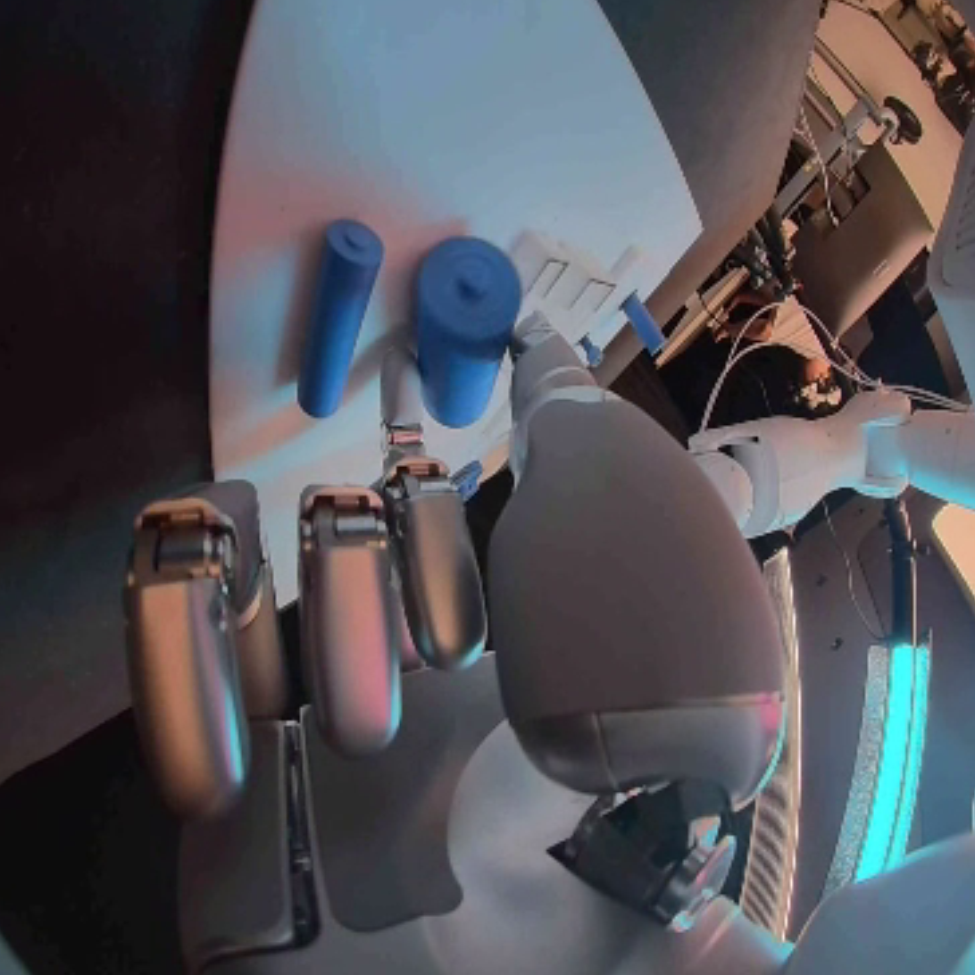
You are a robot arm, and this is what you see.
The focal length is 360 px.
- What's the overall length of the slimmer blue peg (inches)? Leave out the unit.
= 1.9
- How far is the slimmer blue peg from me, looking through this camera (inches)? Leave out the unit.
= 3.1
